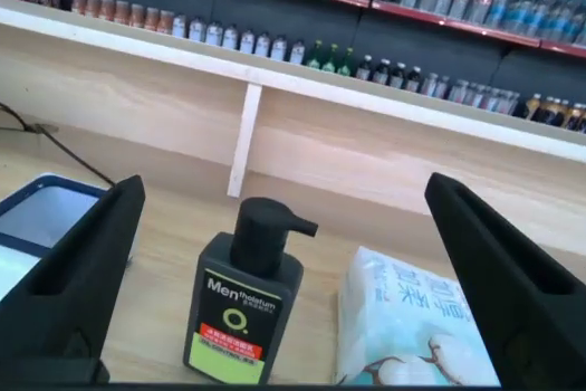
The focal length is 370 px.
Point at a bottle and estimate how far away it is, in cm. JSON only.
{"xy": [248, 274], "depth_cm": 20.2}
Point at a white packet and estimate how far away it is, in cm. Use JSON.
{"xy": [410, 341], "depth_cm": 23.4}
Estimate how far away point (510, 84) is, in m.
1.837
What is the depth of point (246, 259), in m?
0.198
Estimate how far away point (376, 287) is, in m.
0.287
